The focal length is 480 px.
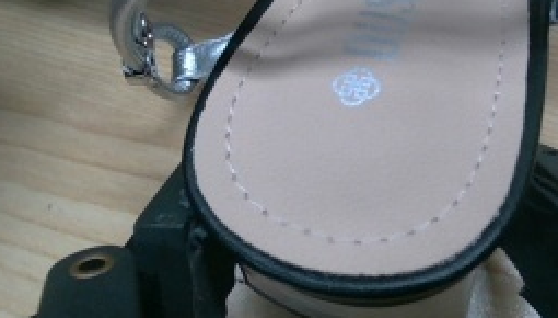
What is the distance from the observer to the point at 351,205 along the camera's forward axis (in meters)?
0.062

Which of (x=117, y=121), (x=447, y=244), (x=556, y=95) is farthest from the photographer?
(x=117, y=121)

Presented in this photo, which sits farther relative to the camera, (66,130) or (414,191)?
(66,130)

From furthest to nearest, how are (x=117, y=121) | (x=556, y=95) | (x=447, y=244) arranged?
(x=117, y=121)
(x=556, y=95)
(x=447, y=244)

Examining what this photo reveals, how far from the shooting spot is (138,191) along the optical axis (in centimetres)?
13.4

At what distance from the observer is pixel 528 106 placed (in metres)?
0.063

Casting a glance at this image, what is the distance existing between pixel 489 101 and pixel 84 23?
14.9 centimetres

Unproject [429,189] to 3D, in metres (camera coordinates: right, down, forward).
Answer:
(0.020, 0.004, 0.060)

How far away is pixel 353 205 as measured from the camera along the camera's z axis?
62mm

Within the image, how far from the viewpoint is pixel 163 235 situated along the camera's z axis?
66mm

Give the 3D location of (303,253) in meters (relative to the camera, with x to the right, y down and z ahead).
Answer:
(0.003, 0.012, 0.060)

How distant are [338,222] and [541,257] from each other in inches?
1.48

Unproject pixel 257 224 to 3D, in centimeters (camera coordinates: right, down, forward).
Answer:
(-0.3, 0.9, 6.3)

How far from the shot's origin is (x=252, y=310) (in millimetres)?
113

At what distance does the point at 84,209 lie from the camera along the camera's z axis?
0.135 metres

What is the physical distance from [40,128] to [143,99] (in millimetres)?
32

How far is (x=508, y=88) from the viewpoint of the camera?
0.214 ft

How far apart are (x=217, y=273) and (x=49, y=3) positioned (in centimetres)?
14.8

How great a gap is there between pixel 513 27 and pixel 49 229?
0.122 metres

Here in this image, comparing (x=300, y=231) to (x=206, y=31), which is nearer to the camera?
(x=300, y=231)

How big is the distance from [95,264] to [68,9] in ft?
0.456

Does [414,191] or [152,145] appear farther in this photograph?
[152,145]

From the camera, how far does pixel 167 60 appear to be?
0.512 ft
